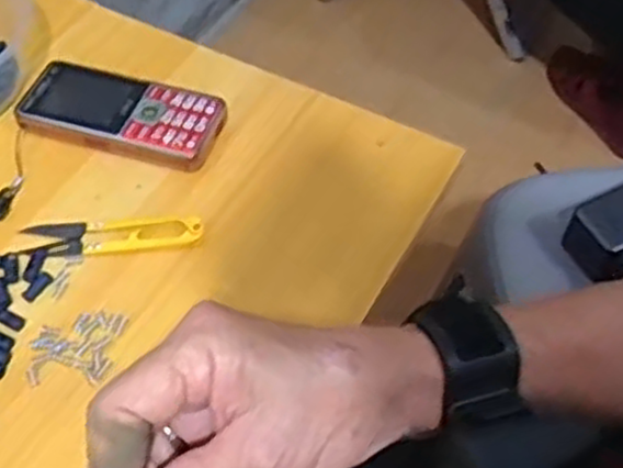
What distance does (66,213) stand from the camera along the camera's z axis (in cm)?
50.4

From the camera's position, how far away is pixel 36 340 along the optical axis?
44.6 cm

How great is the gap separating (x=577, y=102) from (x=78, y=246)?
99.4 cm

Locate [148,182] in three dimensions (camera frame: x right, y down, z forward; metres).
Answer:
(-0.102, -0.032, 0.517)

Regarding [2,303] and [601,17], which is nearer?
[2,303]

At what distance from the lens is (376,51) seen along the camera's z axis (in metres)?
1.409

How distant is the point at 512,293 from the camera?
0.755m

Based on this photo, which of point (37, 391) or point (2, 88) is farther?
point (2, 88)

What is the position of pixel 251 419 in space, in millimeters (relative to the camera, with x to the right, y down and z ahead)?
(-22, 68, 302)

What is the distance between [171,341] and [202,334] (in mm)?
12

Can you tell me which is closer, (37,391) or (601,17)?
(37,391)

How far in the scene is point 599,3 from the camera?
104.9 centimetres

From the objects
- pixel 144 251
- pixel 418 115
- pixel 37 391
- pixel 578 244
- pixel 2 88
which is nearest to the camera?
pixel 37 391

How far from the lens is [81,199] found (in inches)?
20.12

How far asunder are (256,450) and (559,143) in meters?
1.121

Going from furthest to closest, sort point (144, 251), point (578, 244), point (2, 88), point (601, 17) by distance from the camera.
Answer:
point (601, 17) > point (578, 244) > point (2, 88) > point (144, 251)

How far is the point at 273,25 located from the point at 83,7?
957 millimetres

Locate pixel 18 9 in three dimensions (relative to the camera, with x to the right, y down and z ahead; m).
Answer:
(-0.219, -0.167, 0.616)

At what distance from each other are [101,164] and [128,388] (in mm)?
253

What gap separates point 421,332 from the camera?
13.23 inches

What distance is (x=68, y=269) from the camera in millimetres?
475

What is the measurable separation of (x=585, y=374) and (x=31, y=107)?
0.374m

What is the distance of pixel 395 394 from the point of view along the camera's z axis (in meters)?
0.317
